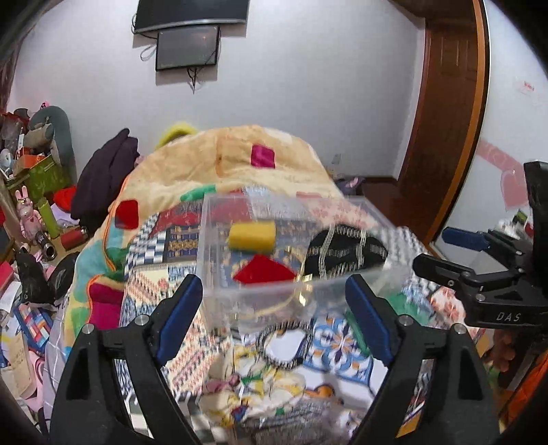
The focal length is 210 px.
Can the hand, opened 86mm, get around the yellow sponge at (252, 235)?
Yep.
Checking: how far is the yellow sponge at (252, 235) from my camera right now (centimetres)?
28cm.
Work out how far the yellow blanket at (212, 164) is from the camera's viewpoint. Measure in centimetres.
62cm.
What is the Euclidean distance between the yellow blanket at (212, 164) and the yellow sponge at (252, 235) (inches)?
17in.
